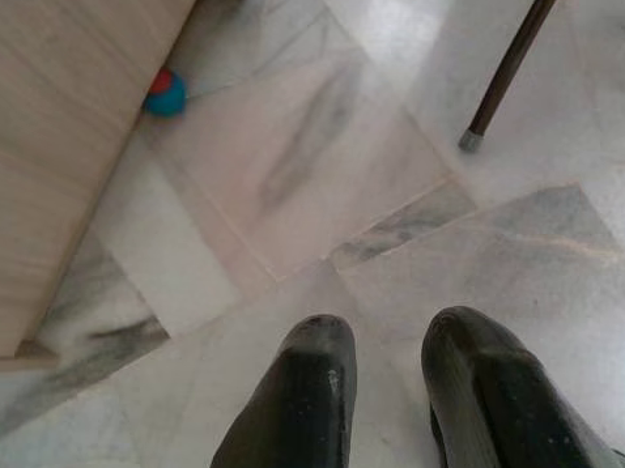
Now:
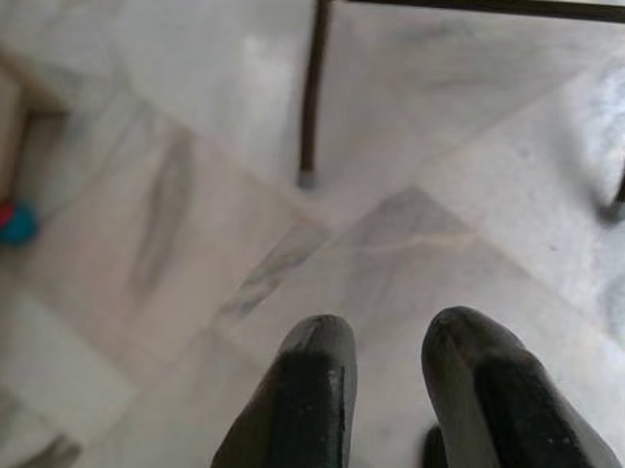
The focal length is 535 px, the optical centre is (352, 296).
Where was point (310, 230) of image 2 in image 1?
[457, 196]
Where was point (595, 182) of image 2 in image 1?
out of view
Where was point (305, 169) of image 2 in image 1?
[474, 132]
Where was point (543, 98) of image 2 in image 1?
out of view
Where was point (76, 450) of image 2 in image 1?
[163, 335]
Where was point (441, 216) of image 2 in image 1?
[595, 225]
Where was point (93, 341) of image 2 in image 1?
[207, 235]
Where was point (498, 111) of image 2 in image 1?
out of view
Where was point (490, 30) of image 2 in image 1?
out of view
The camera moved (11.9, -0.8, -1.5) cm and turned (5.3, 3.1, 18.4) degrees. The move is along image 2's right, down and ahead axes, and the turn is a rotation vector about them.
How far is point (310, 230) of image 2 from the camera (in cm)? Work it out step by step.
Same point in image 1: (457, 196)
Lens distortion: small
With the camera's turn undone = (457, 196) rotated by (-5.3, -3.1, -18.4) degrees = (398, 224)
Shift in x = 398 − 310 = 88 px
Pixels from centre = 398 − 352 = 46 px
Depth = (focal length × move right − pixels from centre × move ahead) ÷ shift = (535 × 11.9 − 46 × (-1.5)) ÷ 88 = (6366.5 − (-69)) ÷ 88 = 6435.5 ÷ 88 = 73.1 cm
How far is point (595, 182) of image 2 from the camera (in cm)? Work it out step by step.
Same point in image 1: out of view, so can't triangulate
Depth by eye ≈ 70.5 cm
